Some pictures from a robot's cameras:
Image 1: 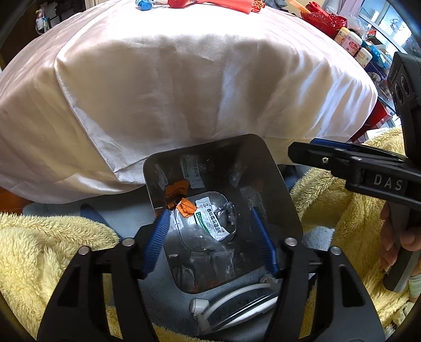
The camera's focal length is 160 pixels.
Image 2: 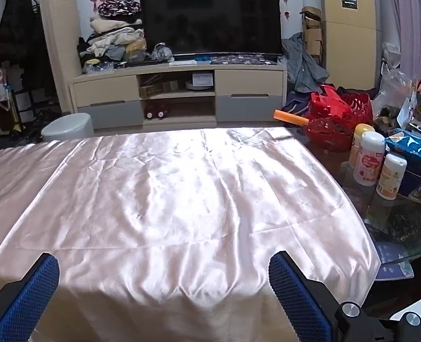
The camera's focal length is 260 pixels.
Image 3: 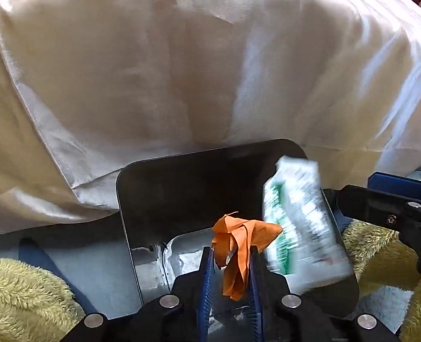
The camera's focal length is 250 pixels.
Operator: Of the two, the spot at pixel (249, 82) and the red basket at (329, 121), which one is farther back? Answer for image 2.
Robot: spot at pixel (249, 82)
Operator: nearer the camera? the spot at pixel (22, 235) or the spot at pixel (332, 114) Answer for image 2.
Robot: spot at pixel (22, 235)
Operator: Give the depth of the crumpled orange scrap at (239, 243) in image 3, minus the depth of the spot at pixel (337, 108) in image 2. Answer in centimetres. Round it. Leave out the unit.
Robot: -51
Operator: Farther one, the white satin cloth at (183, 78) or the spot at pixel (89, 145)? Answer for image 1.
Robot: spot at pixel (89, 145)
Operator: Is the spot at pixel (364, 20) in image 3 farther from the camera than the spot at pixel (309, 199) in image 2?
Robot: no
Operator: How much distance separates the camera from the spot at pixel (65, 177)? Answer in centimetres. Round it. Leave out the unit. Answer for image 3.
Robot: 21
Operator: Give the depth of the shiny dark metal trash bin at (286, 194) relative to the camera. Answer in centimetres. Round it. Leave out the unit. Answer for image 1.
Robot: 23
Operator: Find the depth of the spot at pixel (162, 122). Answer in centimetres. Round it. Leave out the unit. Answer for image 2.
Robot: 179
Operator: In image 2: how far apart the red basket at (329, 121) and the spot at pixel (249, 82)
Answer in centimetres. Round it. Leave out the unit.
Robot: 118
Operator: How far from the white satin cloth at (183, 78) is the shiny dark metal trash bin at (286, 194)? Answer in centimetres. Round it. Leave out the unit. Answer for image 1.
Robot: 21
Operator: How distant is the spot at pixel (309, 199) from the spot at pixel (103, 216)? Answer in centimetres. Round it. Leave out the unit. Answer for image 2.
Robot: 36
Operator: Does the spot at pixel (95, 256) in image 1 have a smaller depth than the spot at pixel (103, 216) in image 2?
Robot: yes
